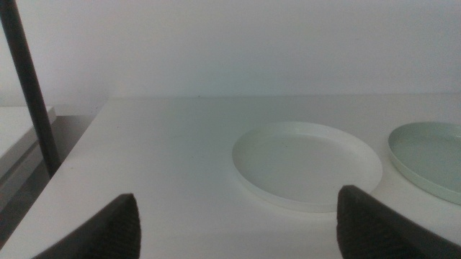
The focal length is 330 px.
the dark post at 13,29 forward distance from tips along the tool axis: 10.9 inches.
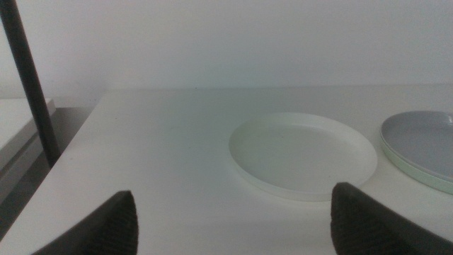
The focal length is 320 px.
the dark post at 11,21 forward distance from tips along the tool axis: 10.9 inches.
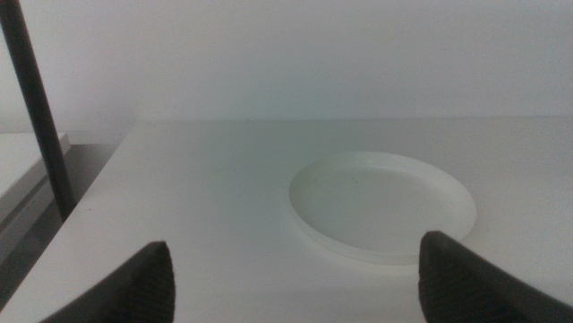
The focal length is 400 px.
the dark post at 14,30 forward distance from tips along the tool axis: 10.9 inches.
